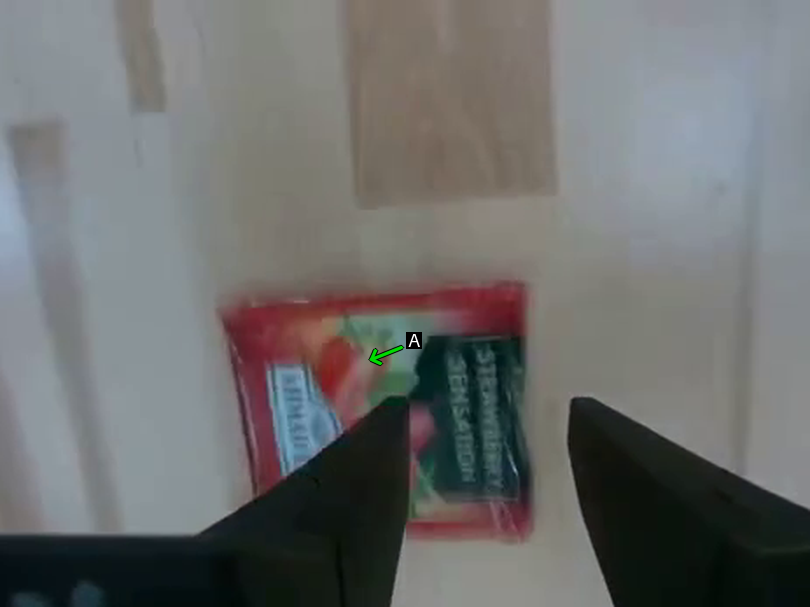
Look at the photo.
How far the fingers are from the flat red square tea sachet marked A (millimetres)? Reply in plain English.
That's about 35 millimeters.
